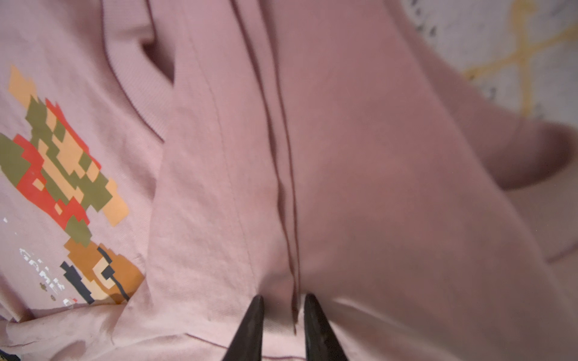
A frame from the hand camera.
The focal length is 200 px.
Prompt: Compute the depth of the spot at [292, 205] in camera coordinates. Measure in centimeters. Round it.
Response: ~8 centimeters

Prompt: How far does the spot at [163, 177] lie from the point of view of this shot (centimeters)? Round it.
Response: ~9 centimeters

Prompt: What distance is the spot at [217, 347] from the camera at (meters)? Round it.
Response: ~0.13 meters

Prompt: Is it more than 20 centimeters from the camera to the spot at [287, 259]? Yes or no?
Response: No

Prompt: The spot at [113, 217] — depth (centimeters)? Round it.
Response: ~13 centimeters

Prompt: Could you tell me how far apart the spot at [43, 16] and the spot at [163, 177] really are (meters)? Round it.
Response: ~0.08 meters

